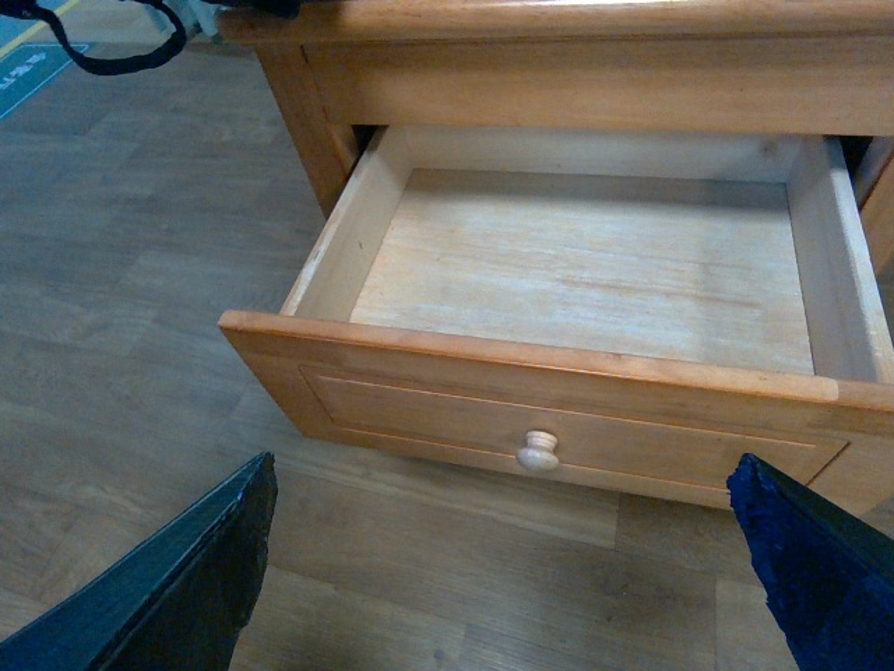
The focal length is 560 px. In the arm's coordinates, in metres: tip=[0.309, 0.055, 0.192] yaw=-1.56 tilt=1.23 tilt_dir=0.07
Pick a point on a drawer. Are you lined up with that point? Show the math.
Drawer: at (585, 266)
Going straight down, the gripper lands: below the image
Error right in the image ≈ 0.065 m
Error up in the image ≈ 0.275 m
Image right, in the arm's axes = (cos(yaw), sin(yaw)) = (cos(-1.56), sin(-1.56)) = (0.011, -1.000)
Image up, in the arm's axes = (-sin(yaw), cos(yaw)) = (1.000, 0.011)
Move = error right × image right + error up × image up = 0.065 × (0.011, -1.000) + 0.275 × (1.000, 0.011) = (0.276, -0.062) m
Target = tip + move = (0.309, 0.055) + (0.276, -0.062) = (0.585, -0.007) m
Distance to move = √(0.276² + (-0.062)²) = 0.283 m
Lined up (within 0.02 m)? 0.283 ≥ 0.02, so no
